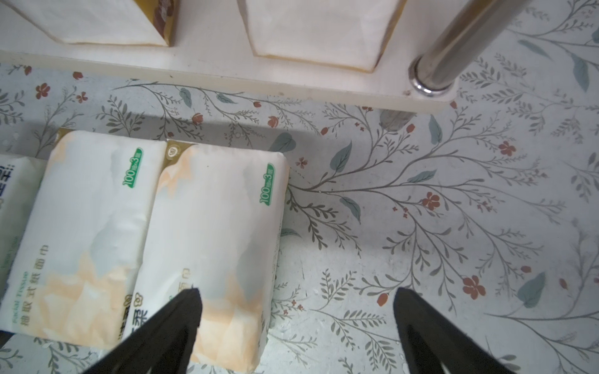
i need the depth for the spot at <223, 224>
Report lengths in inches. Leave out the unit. 5.5
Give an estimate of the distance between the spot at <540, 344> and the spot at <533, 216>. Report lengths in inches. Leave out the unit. 3.9
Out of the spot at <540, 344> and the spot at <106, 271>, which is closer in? spot at <106, 271>
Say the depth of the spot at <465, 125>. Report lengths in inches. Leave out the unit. 8.2
